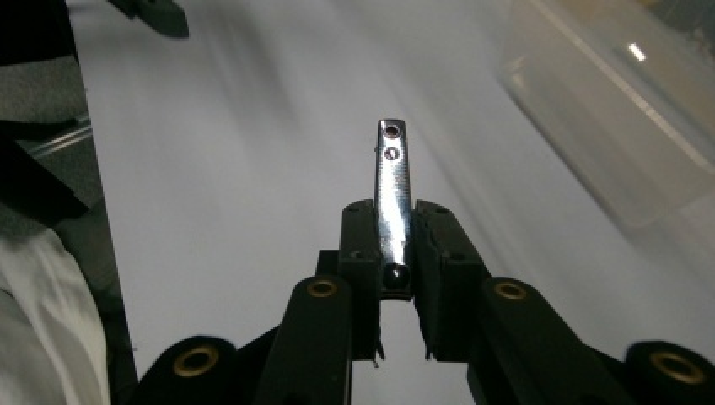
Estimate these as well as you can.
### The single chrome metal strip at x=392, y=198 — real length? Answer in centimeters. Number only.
4.6

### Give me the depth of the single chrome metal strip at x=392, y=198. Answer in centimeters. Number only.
9.4

